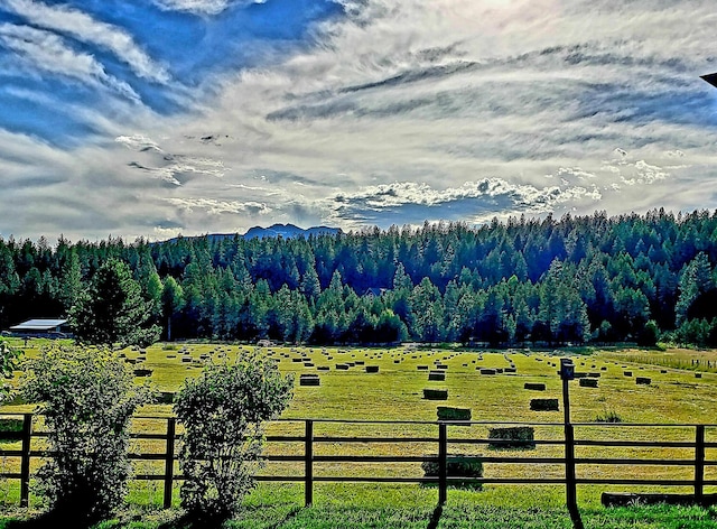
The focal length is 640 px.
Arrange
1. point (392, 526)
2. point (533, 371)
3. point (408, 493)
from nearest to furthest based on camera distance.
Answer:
point (392, 526)
point (408, 493)
point (533, 371)

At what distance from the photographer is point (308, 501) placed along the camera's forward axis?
36.9 ft

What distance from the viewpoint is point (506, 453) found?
66.1 feet

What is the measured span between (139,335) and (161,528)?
3998 centimetres

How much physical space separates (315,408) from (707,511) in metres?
19.4

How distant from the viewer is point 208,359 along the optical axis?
36.1ft

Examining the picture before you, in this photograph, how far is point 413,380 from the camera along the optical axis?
43.2 metres

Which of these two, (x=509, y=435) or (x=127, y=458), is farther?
(x=509, y=435)

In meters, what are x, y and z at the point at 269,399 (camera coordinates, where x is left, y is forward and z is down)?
(1.44, 10.41, 2.19)

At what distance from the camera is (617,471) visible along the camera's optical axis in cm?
1705

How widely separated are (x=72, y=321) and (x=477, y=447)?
34.2 meters

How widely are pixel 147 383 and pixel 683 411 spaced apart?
2665cm

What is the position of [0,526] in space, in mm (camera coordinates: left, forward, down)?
(5485, 9859, 4009)

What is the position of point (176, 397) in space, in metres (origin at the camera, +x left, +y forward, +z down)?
(2.96, 10.45, 2.16)

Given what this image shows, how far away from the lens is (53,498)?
33.9ft

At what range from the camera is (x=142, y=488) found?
12961 mm

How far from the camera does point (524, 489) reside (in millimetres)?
14273

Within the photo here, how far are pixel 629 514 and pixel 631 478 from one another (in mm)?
6340

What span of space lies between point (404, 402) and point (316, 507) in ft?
67.1

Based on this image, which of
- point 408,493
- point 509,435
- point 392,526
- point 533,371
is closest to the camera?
point 392,526

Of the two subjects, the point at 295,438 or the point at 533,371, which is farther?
the point at 533,371

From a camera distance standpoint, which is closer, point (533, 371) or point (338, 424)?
point (338, 424)

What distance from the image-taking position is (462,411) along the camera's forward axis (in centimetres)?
2373
